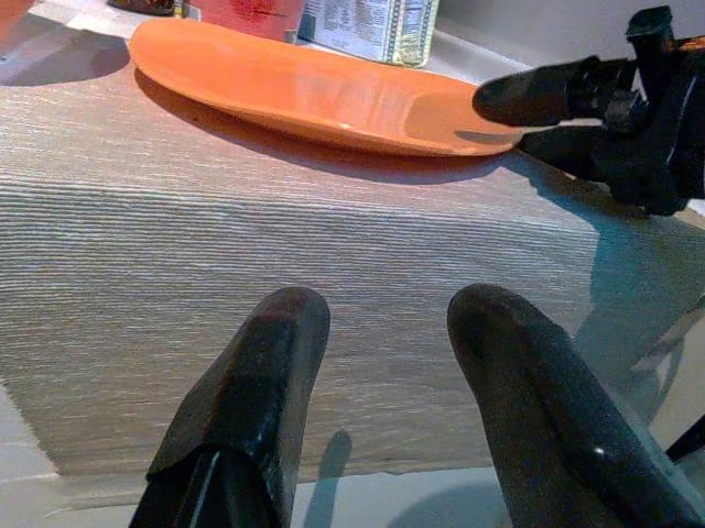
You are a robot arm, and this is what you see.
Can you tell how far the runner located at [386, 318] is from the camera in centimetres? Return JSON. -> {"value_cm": 18.9}
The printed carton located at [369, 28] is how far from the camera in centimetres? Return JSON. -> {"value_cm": 45.6}
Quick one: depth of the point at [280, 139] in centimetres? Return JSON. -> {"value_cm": 18.6}
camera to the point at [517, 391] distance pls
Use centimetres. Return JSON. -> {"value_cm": 7.1}
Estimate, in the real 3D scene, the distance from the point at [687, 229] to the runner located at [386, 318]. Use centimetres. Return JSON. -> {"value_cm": 15.2}
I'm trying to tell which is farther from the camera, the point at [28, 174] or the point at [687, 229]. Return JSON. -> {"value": "point at [687, 229]"}
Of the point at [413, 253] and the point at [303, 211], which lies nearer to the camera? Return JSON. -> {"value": "point at [303, 211]"}
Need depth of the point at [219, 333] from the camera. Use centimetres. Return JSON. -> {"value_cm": 16.9}
